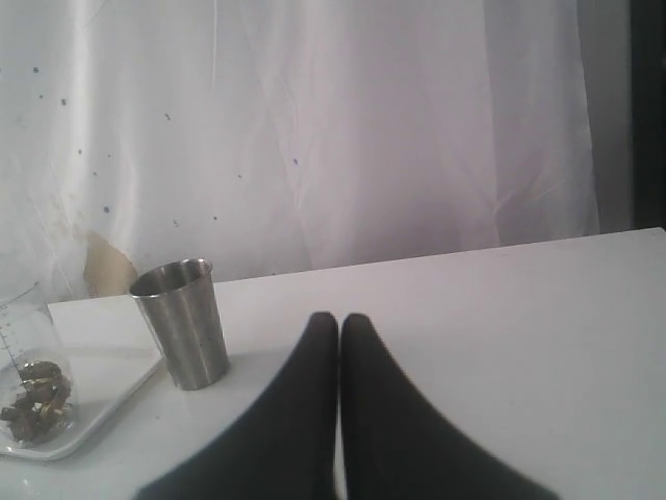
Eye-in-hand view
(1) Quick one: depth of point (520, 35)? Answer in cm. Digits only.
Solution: 71.1
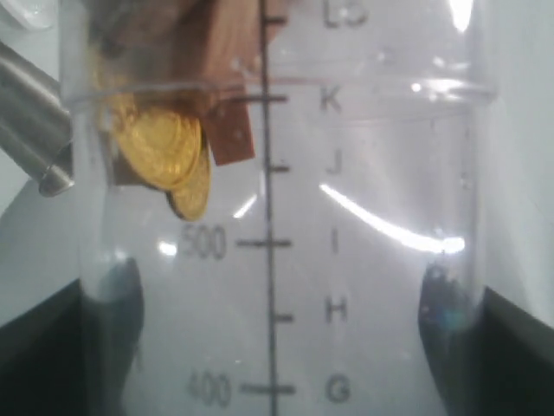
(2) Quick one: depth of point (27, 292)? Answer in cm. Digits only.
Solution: 71.2
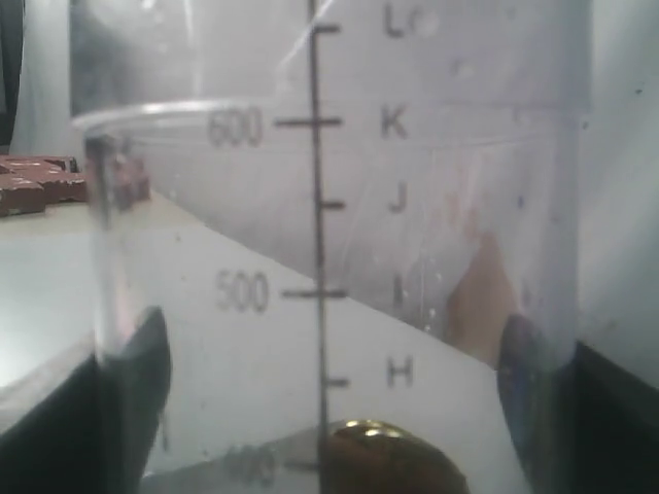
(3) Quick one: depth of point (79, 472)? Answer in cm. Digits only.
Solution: 7.9
